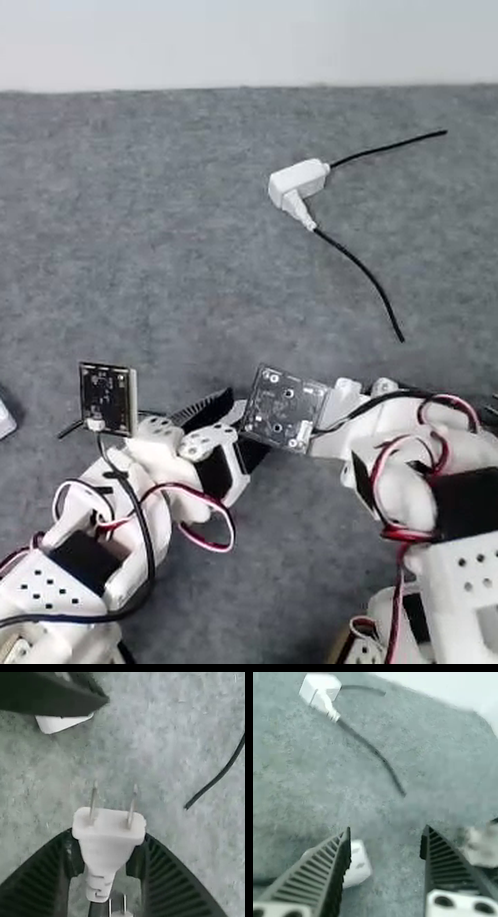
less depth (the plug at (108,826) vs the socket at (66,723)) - The plug
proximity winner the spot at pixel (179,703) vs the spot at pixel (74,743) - The spot at pixel (74,743)
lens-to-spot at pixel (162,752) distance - 240 mm
